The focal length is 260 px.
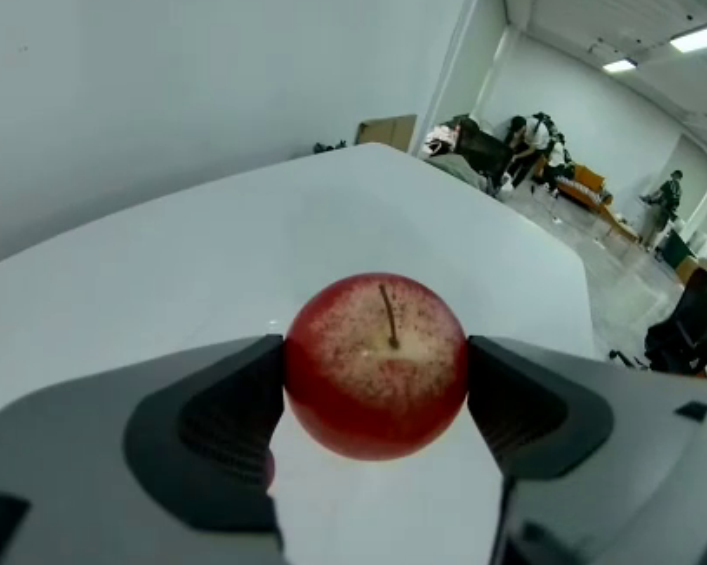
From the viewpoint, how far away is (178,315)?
0.767 ft

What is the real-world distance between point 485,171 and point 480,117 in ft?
12.21

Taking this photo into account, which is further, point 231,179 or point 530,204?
point 530,204

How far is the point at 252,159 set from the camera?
1.776ft

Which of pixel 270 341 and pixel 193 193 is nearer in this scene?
pixel 270 341

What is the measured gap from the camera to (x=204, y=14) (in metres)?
0.24

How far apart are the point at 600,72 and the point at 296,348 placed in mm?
5987

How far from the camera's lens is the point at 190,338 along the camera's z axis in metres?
0.22

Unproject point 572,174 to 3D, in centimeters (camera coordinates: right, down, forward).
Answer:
(418.5, -184.3, 368.2)

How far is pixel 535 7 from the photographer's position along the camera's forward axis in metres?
1.89

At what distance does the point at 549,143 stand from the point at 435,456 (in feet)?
17.76

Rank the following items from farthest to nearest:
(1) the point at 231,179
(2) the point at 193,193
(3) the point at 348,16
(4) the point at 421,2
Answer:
(4) the point at 421,2
(3) the point at 348,16
(1) the point at 231,179
(2) the point at 193,193

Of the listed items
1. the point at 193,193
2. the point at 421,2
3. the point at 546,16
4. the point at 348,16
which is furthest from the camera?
the point at 546,16

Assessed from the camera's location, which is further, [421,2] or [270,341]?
[421,2]

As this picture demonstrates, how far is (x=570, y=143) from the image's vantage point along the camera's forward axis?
3.46m

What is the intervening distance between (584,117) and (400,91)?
4979 millimetres

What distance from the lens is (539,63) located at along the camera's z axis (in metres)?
2.93

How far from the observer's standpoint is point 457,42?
3.224 ft

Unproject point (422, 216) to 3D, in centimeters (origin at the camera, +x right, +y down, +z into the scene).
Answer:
(12.0, -11.2, 42.8)

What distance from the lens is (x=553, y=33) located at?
236.9cm

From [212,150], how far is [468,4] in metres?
1.56

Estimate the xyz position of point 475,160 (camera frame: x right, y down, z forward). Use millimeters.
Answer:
(959, -926, 1751)

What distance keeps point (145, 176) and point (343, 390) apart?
0.50 m
